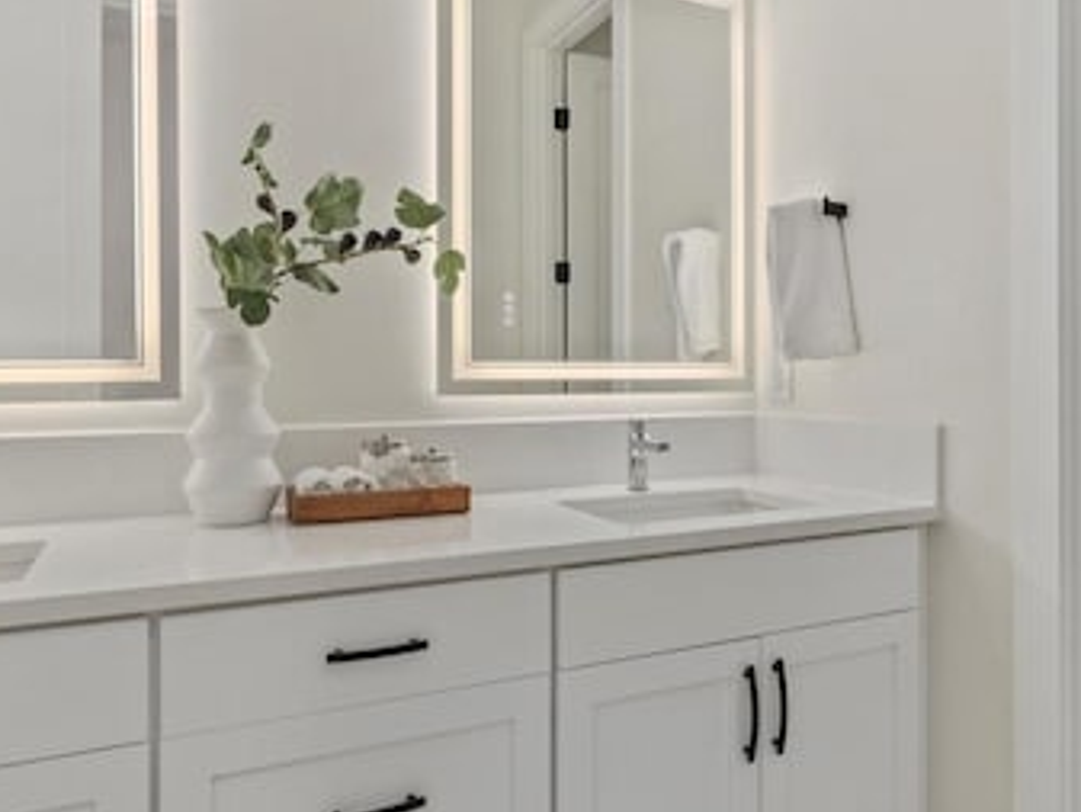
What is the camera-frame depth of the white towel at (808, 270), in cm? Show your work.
Edges: (803, 198), (820, 360)
Actual size parallel to the image plane ≈ 33.1 cm
Apparent size = √((820 − 803)² + (360 − 198)²) = 163 px
Focal length ≈ 950 px
Distance from the camera = focal length × actual size / apparent size = 950 × 33.1 / 163 = 192.9 cm
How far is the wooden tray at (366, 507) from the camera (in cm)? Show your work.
Edges: (284, 507), (471, 501)
Actual size parallel to the image plane ≈ 30.6 cm
Apparent size = √((471 − 284)² + (507 − 501)²) = 187 px
Distance from the camera = focal length × actual size / apparent size = 950 × 30.6 / 187 = 155.5 cm
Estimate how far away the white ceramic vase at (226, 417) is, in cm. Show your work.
Edges: (230, 310), (229, 527)
Actual size parallel to the image plane ≈ 34.0 cm
Apparent size = √((230 − 229)² + (527 − 310)²) = 217 px
Distance from the camera = focal length × actual size / apparent size = 950 × 34.0 / 217 = 148.8 cm
